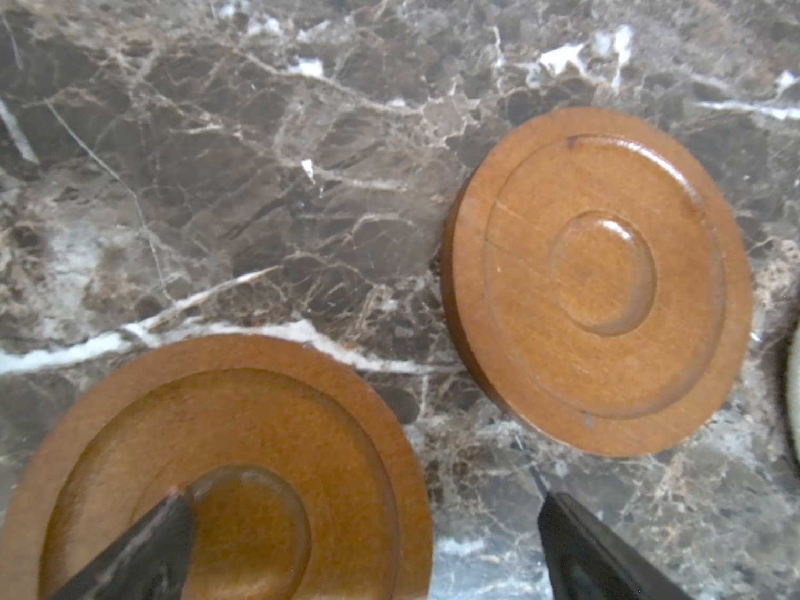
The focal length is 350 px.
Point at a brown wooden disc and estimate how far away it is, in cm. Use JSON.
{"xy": [596, 266], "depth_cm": 12.3}
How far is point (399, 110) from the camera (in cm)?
12.5
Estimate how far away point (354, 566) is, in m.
0.10
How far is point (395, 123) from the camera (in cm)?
12.4
